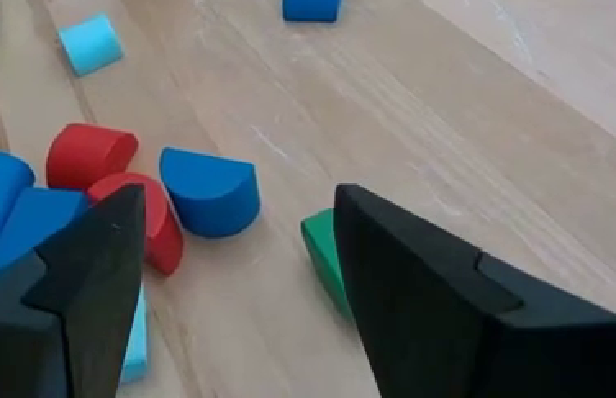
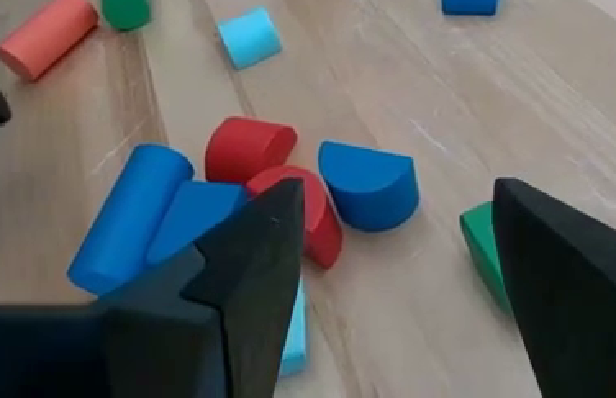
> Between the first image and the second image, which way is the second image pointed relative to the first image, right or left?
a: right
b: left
b
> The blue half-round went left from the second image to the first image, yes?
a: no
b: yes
b
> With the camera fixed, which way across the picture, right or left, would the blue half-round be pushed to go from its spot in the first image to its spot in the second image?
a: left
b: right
b
